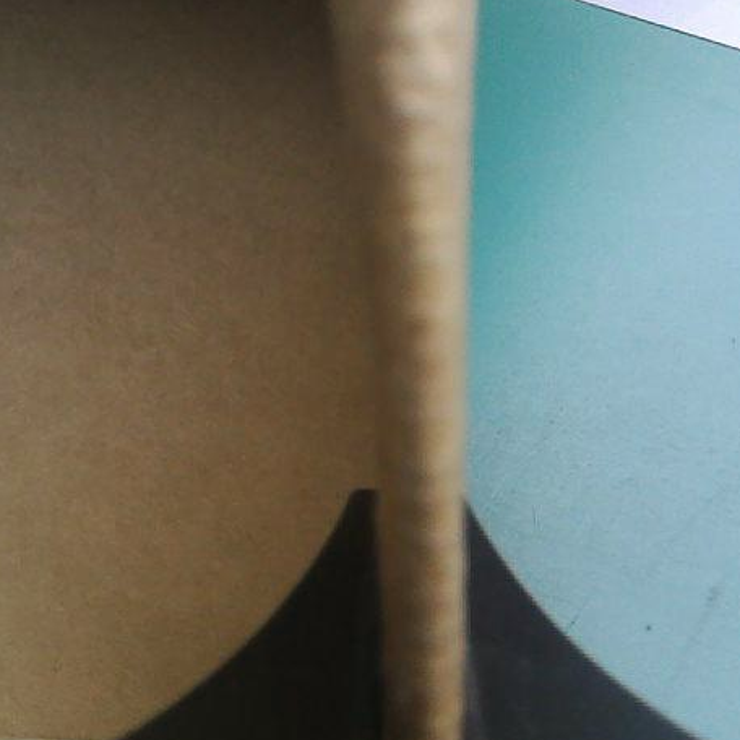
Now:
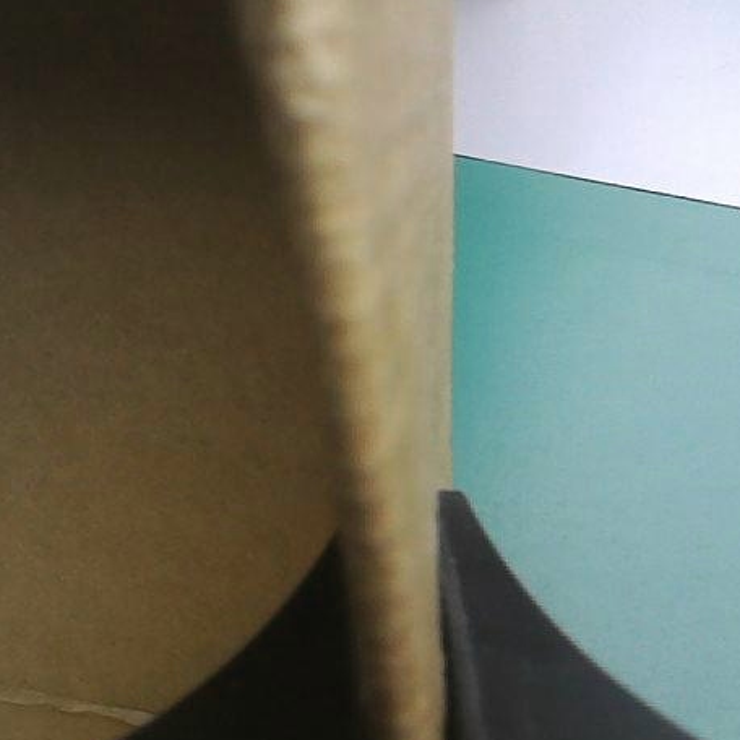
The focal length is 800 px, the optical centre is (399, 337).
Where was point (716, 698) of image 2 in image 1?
[630, 427]
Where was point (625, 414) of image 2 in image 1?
[606, 212]
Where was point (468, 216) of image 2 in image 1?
[503, 31]
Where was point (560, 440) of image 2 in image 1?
[547, 227]
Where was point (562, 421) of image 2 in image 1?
[551, 212]
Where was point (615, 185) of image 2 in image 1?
[643, 18]
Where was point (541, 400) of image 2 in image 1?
[537, 193]
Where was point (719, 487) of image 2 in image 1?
[672, 277]
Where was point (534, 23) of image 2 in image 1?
out of view
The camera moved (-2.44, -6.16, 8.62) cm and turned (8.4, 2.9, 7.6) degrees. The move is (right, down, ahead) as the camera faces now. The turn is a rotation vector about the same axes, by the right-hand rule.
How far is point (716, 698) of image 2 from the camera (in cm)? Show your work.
In image 1: (630, 427)
Lens distortion: small
Without the rotation = (630, 427) rotated by (-8.4, -2.9, -7.6) degrees = (610, 517)
Shift in y = 517 - 698 = -181 px
Pixels from centre = 517 - 337 = 180 px
Depth = (focal length × move down - pixels from centre × move ahead) / shift = (800 × (-6.16) - 180 × 8.62) / (-181) = (-4928 - 1551.6) / (-181) = -6479.6 / (-181) = 35.8 cm
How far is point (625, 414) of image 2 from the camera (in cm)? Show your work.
In image 1: (606, 212)
Lens distortion: small
Without the rotation = (606, 212) rotated by (-8.4, -2.9, -7.6) degrees = (551, 308)
Shift in y = 308 - 414 = -106 px
Pixels from centre = 308 - 337 = -29 px
Depth = (focal length × move down - pixels from centre × move ahead) / shift = (800 × (-6.16) - (-29) × 8.62) / (-106) = (-4928 - (-249.98)) / (-106) = -4678.02 / (-106) = 44.1 cm
